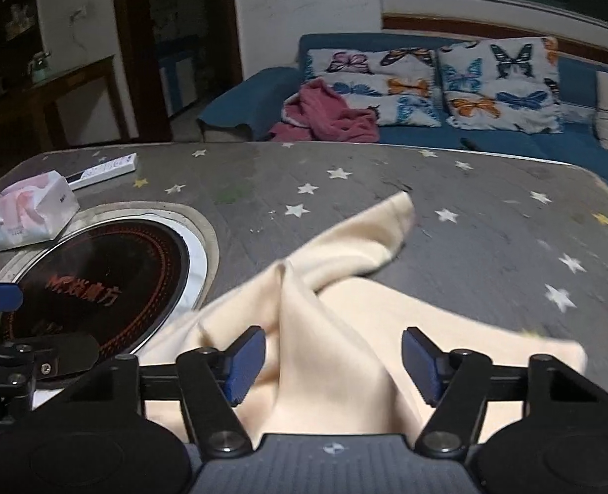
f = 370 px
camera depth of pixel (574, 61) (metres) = 1.296
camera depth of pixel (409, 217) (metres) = 0.280
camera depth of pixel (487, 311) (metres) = 0.241
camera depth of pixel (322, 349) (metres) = 0.177
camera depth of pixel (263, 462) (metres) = 0.051
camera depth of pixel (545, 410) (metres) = 0.054
